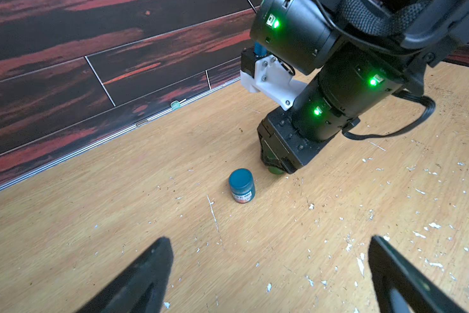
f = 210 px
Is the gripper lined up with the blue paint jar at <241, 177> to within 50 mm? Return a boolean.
false
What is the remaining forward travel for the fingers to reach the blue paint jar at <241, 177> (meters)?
0.165 m or so.
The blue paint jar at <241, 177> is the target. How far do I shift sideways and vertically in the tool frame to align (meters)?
Go 0.031 m left and 0.101 m down.
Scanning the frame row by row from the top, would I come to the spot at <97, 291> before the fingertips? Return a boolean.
False.
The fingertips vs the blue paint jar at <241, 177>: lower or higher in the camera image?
In the camera image, the fingertips appear lower than the blue paint jar at <241, 177>.
